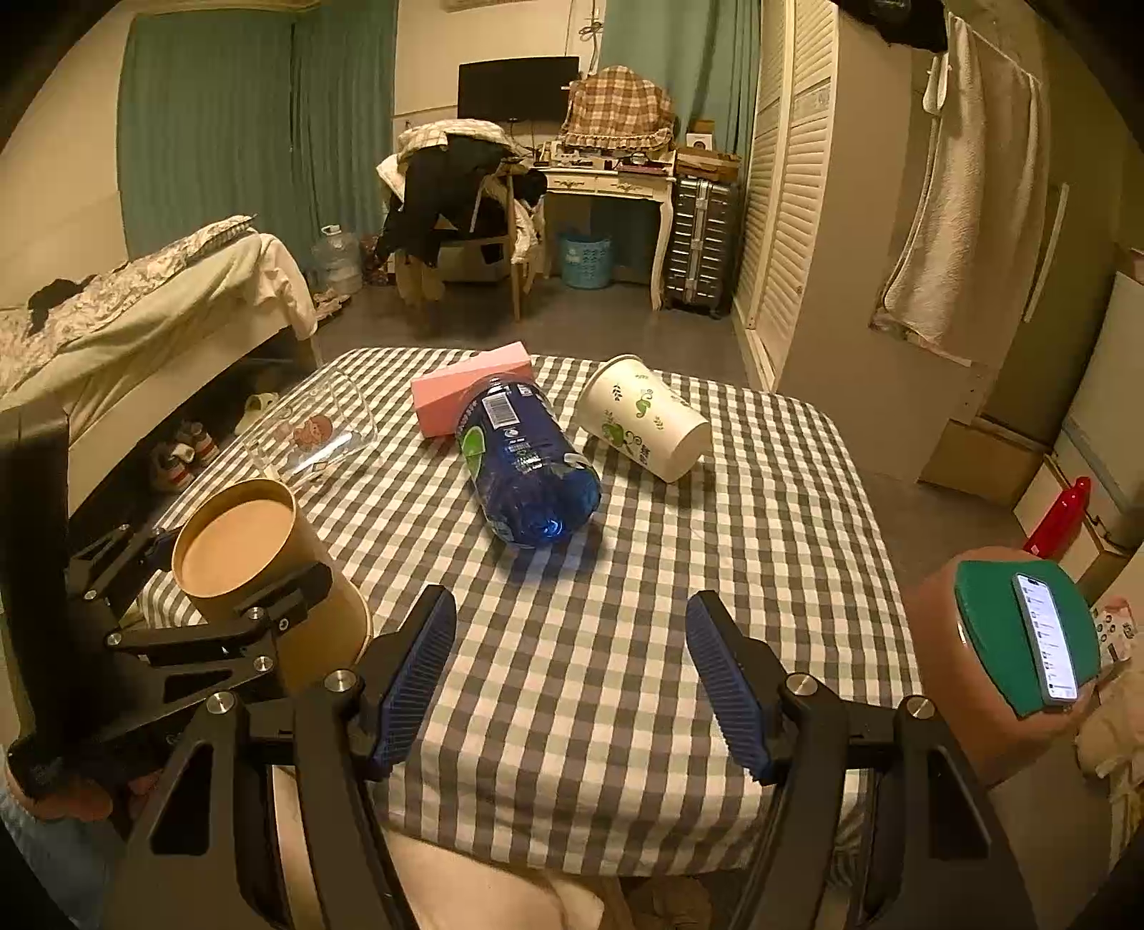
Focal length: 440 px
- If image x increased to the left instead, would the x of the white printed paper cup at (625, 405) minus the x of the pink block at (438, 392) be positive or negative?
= negative
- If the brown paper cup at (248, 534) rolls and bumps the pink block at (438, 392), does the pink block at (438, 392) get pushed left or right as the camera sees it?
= right
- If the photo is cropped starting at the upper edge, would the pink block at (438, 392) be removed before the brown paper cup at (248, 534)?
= yes
